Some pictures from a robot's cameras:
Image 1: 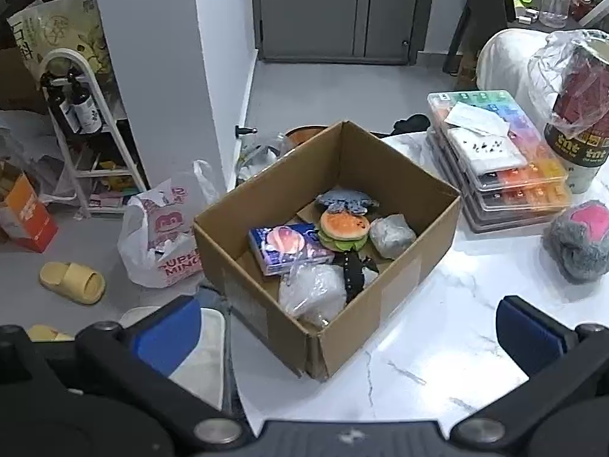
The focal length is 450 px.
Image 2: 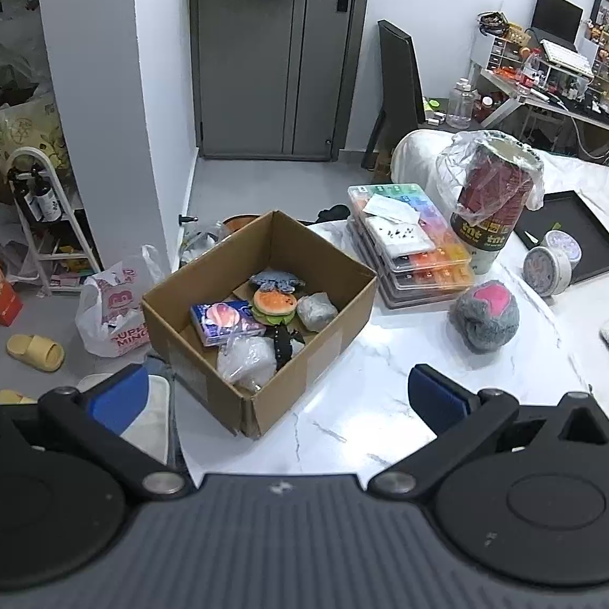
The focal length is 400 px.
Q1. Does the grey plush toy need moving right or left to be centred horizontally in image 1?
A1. Left

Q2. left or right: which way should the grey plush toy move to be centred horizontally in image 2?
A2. Left

